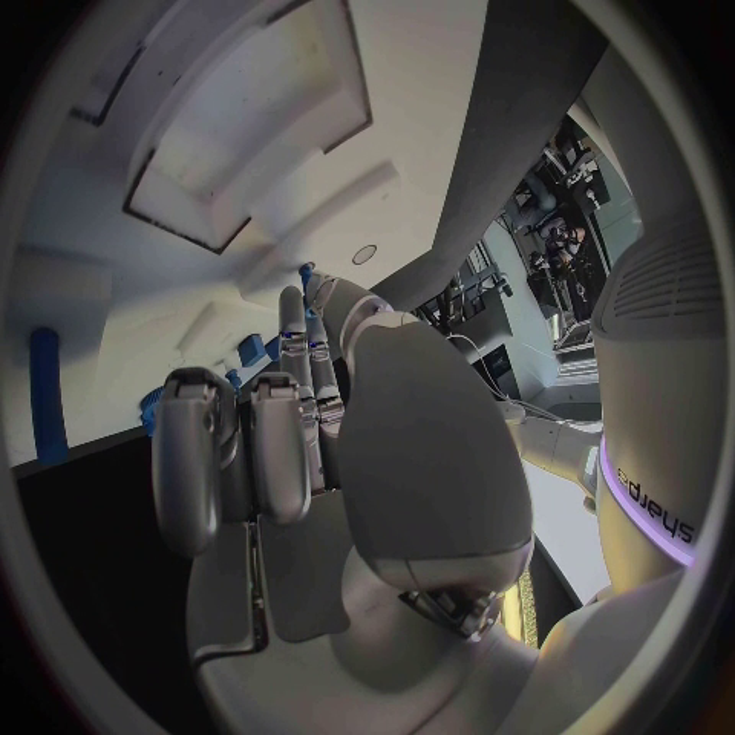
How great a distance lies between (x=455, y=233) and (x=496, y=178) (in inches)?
3.56

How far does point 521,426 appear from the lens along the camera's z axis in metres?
0.392

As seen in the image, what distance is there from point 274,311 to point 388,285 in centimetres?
17.9

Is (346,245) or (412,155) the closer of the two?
(412,155)

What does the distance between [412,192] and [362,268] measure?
73mm

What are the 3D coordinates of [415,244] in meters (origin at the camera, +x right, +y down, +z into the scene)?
(0.058, -0.105, 0.202)

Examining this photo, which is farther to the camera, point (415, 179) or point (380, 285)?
point (380, 285)

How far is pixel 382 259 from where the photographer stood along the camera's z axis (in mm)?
188

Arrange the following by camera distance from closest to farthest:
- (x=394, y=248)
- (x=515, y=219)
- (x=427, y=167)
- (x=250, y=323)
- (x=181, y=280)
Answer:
(x=181, y=280) < (x=427, y=167) < (x=250, y=323) < (x=394, y=248) < (x=515, y=219)

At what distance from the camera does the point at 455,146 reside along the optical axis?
0.092 m

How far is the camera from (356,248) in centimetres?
14.2

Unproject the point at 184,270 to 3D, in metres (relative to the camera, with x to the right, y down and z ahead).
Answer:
(-0.085, -0.037, 0.074)

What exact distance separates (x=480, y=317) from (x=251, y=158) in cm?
158.7

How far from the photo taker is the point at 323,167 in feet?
0.243

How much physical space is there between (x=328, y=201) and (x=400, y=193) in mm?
52

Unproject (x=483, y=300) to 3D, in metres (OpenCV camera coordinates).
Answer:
(0.887, -0.386, 1.329)

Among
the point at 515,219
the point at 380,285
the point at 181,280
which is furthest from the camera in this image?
the point at 515,219

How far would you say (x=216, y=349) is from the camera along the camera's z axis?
150 mm

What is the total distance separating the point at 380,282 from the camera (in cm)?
25.9

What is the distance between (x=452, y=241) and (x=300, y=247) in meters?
0.240

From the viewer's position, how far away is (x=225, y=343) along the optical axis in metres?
0.150

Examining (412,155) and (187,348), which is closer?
(412,155)

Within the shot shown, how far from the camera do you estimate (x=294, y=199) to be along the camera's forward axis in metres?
0.082
